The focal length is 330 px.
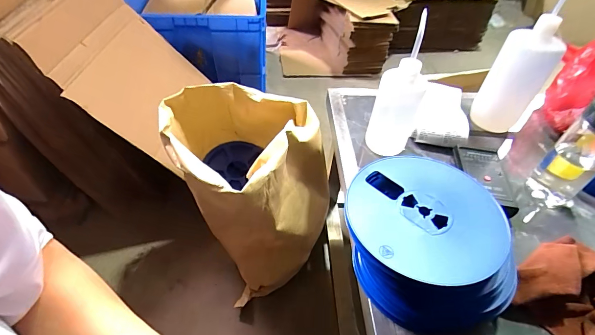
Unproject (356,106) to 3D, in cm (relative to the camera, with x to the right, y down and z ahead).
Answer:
(12.0, -12.4, 68.2)

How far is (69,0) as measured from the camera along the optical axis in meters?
0.769

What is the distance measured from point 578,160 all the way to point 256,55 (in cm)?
96.0

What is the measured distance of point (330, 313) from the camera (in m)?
0.842

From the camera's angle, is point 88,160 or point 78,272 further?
point 88,160

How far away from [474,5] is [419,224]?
4.992 ft

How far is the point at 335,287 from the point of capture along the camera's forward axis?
834 millimetres

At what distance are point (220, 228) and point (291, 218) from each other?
15.6cm

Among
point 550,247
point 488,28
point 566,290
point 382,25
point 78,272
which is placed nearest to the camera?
point 78,272

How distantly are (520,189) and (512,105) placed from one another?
157mm

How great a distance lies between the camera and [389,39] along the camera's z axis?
1.414 meters

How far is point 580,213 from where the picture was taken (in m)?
0.515

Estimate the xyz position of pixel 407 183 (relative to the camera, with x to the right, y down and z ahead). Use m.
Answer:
(0.133, 0.019, 0.403)

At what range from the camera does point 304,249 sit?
0.720 meters

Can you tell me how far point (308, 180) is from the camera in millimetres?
704

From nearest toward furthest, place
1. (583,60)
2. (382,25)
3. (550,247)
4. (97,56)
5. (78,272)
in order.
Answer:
(78,272)
(550,247)
(583,60)
(97,56)
(382,25)

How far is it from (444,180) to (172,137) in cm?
46.6

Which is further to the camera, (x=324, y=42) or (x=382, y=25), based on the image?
(x=324, y=42)

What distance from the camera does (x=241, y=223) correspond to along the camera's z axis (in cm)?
61.9

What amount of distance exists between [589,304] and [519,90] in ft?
1.149

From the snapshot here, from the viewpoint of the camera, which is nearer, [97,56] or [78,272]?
[78,272]

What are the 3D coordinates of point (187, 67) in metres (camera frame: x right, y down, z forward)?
(-0.353, -0.321, 1.070)

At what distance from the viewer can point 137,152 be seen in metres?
0.806
